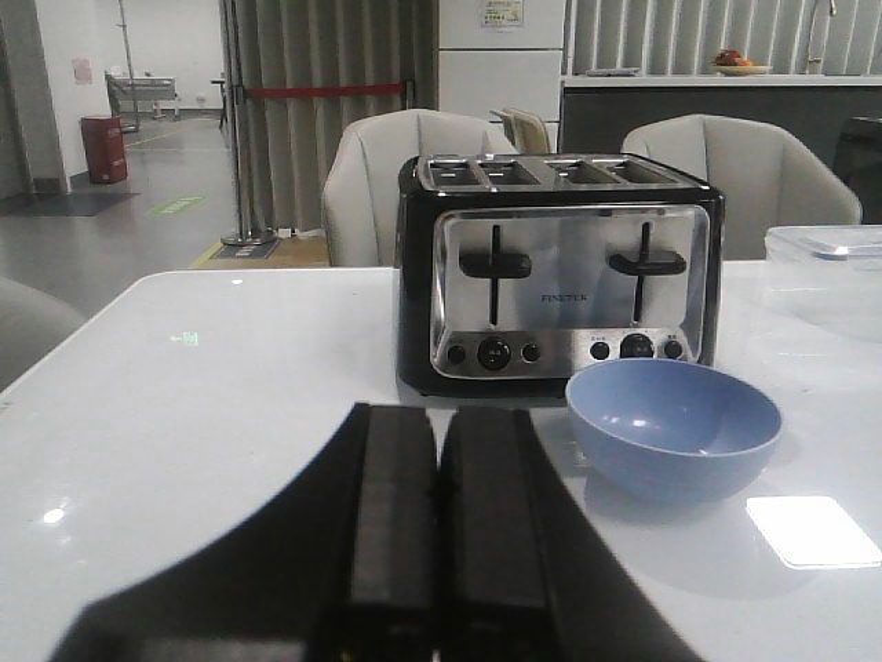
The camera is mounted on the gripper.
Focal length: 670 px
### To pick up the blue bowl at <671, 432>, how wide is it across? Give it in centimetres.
About 12.4 cm across.

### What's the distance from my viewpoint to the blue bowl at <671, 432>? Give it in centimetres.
Approximately 49.3 cm.

